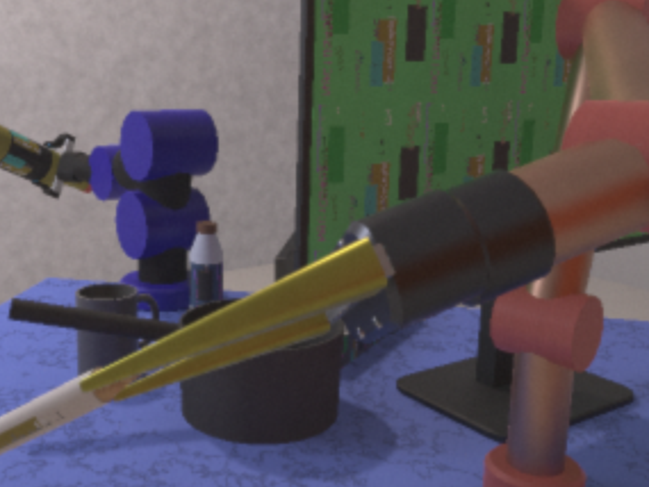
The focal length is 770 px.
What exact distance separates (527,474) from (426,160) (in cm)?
28.4

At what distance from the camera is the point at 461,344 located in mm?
1039

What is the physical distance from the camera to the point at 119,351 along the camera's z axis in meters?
0.85

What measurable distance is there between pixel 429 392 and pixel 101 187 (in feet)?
2.50

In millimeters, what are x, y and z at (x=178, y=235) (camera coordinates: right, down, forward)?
(-215, -11, 1111)

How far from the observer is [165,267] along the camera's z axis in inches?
44.12

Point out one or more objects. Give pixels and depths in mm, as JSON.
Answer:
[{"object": "pot", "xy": [235, 394], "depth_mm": 728}, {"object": "marker", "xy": [14, 428], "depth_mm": 295}, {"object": "bottle", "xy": [206, 265], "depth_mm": 1072}]

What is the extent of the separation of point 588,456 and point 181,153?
2.066ft

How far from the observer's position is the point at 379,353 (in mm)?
991

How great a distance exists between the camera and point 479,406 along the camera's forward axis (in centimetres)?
83.0

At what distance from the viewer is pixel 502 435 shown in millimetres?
770

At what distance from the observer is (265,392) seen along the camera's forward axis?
2.382ft

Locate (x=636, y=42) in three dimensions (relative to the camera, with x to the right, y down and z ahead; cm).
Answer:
(18.9, -12.3, 49.0)

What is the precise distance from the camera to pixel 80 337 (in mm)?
849

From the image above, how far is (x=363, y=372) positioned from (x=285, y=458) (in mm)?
232
